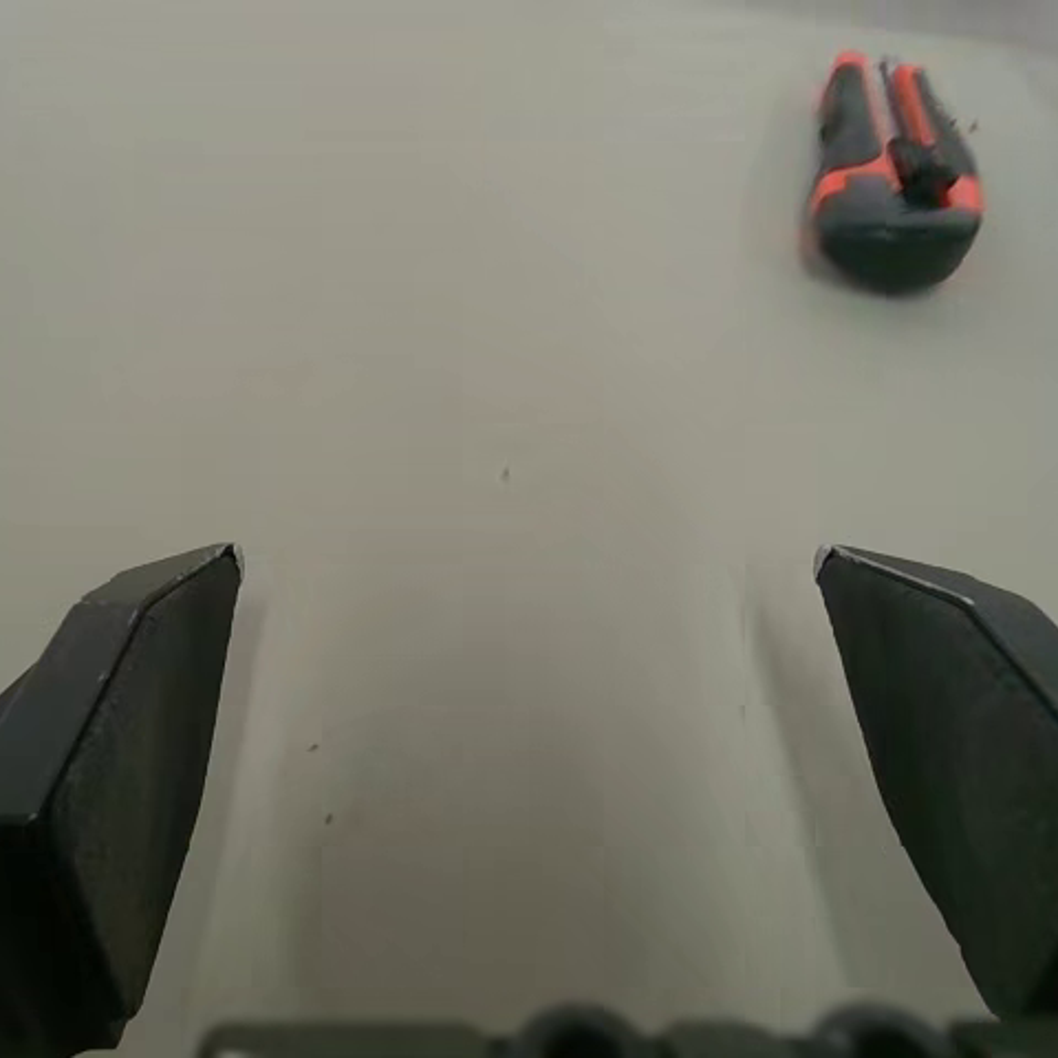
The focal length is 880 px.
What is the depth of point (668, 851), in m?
0.103
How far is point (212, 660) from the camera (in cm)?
10.1
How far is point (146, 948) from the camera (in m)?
0.071
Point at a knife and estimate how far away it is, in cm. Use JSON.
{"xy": [887, 199], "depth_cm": 19.3}
